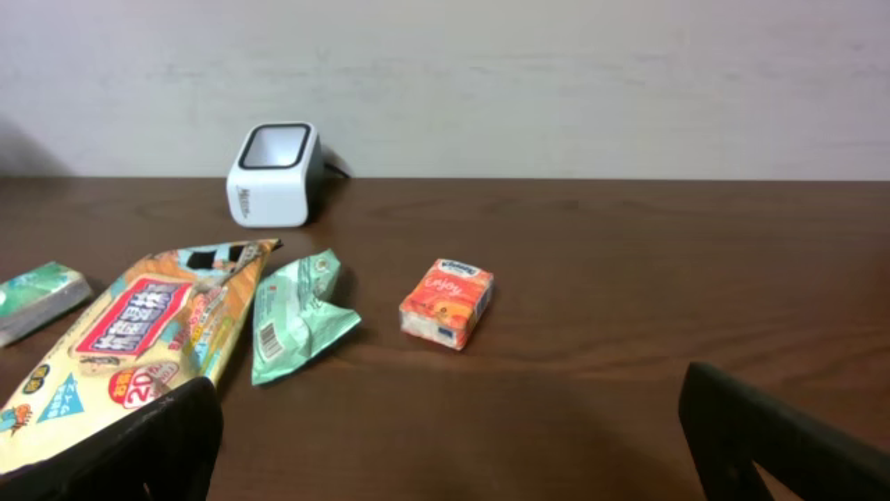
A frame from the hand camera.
- Suppose two copies of the barcode slid sideways at the same speed in opposite directions. Which way, left or right, is the one that exits the photo last going?
- Right.
- A card covers exactly one half of the image, left or right. Which half must it be if the barcode is hidden?
- Left.
